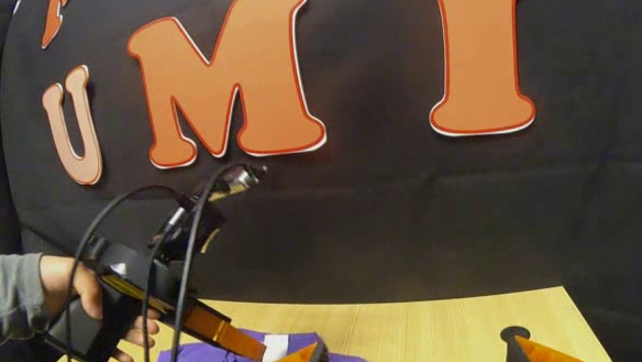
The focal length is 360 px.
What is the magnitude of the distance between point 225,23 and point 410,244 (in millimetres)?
523

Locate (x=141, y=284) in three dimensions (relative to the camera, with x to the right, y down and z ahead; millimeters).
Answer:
(-163, 96, 269)

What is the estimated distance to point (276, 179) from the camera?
22.98 inches

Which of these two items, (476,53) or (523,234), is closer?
(476,53)

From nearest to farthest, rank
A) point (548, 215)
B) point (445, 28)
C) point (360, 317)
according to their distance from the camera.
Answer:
1. point (445, 28)
2. point (548, 215)
3. point (360, 317)

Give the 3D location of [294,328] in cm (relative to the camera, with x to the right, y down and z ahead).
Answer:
(-6.7, 33.0, 65.4)

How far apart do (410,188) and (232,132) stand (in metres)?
0.304

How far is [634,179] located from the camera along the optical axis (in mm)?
427

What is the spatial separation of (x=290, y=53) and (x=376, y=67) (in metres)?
0.127

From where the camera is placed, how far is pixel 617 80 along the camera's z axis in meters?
0.382

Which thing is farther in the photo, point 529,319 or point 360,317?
point 360,317

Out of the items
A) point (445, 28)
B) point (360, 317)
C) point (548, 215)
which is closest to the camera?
point (445, 28)

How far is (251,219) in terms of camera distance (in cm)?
63.8

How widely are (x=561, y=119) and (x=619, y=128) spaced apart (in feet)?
0.375

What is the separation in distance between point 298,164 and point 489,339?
0.466 meters

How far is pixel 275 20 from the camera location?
1.541ft

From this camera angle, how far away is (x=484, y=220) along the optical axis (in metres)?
0.543

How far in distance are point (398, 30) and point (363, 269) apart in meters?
0.477

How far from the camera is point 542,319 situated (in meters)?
0.503

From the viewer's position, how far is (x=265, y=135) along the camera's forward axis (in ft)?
1.794

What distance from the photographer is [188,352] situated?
0.584 meters

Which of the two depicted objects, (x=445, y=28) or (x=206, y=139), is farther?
(x=206, y=139)

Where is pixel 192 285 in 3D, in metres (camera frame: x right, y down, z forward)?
(-0.326, 0.277, 0.793)
